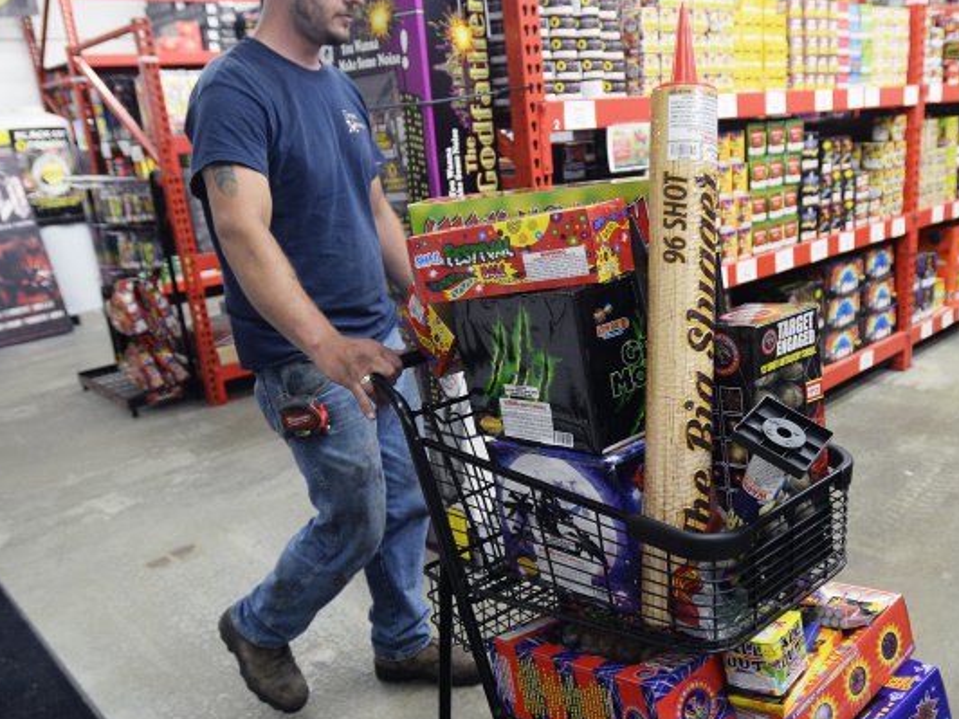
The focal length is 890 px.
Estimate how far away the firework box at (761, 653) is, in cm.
131.7
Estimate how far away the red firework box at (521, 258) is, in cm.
122.9
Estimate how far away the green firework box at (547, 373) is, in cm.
125.7
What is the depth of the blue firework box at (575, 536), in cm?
126.6
